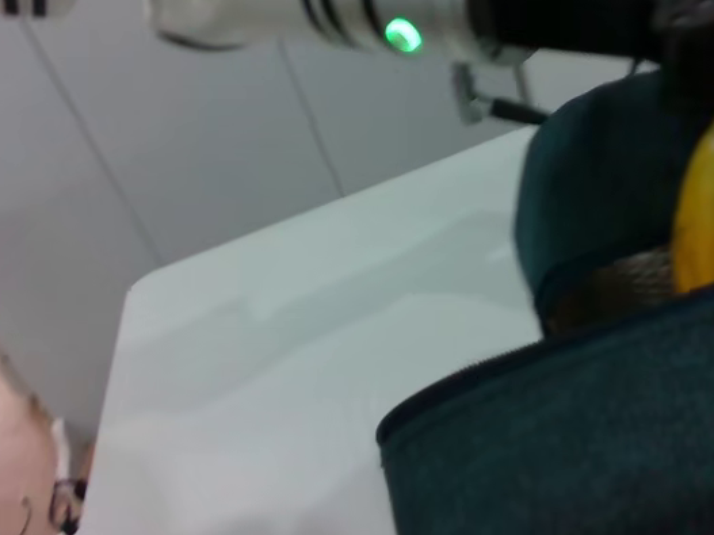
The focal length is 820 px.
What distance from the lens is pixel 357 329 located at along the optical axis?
0.501 m

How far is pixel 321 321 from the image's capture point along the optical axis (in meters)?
0.523

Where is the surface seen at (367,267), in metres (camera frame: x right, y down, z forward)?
(0.007, 0.000, 0.567)

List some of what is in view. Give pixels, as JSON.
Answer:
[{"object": "bag wall", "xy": [630, 466]}]

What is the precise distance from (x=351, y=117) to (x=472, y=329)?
96.4 centimetres

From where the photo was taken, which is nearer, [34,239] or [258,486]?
[258,486]

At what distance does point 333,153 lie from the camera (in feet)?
4.591

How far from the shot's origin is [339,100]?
4.478 ft

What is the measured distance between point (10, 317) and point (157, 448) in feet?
3.654

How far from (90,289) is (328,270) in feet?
3.210

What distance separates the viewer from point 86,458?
5.233 feet

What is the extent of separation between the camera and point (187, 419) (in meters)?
0.479

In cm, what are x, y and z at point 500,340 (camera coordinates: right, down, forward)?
(7.8, 4.0, 44.2)

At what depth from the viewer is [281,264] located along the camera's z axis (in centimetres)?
61.4

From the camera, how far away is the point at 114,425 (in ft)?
1.649

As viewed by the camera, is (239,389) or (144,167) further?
(144,167)

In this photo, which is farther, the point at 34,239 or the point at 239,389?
the point at 34,239

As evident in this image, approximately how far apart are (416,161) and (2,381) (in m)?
1.124
